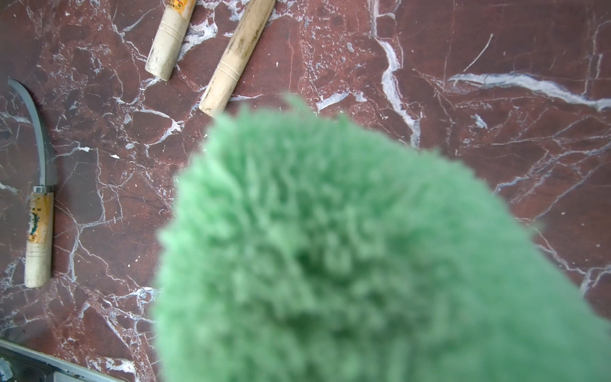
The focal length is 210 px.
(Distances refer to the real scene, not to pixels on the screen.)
What distance is there between point (x=172, y=44) and point (x=134, y=89)? No need to be exact.
=> Approximately 0.08 m.
Let me know the depth of point (x=102, y=258). No need to be exact.
=> Estimated at 0.30 m.
Estimate depth: point (x=172, y=44). No need to be exact.
=> That's 0.24 m.
Could you work out the distance between point (x=219, y=31) and point (x=522, y=50)? No need to be exact.
=> My estimate is 0.29 m.
Where along the depth axis is point (x=219, y=31), counting from the camera? No need to be exact.
=> I'd say 0.24 m.
Please determine whether point (x=522, y=50) is closer to the camera than point (x=134, y=89). Yes or no?
=> Yes.
Quick one: depth of point (x=326, y=87)? No need to be exact.
=> It's 0.22 m away.
What's the depth to point (x=91, y=94)? No need to be exact.
=> 0.29 m.
